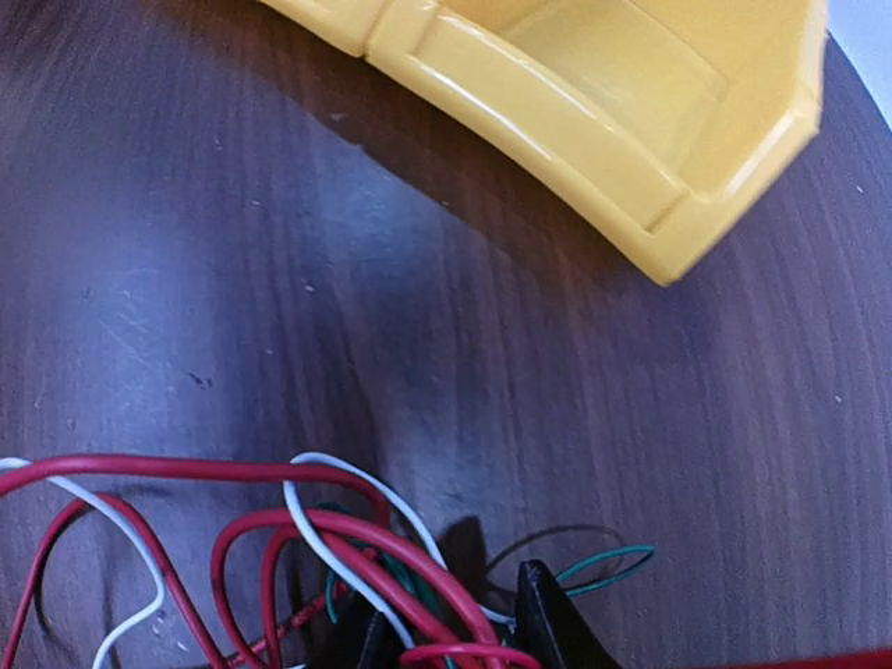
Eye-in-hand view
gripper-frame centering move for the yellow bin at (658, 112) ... right: 3.6in / up: 4.1in
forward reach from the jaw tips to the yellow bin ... 5.8in
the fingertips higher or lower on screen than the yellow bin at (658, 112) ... lower
